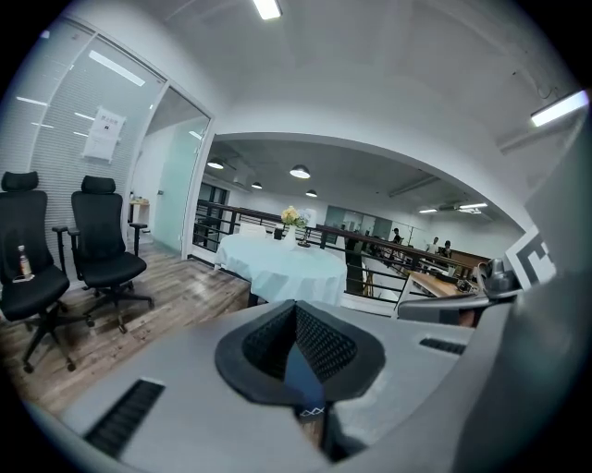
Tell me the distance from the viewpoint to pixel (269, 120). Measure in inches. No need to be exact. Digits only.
66
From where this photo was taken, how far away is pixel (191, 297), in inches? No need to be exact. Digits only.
47
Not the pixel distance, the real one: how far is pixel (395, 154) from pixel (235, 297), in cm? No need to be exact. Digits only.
270
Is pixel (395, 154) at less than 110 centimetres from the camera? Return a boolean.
False
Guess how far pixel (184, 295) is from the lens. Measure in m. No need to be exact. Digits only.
1.20
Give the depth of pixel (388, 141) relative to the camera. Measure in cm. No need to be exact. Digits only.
142
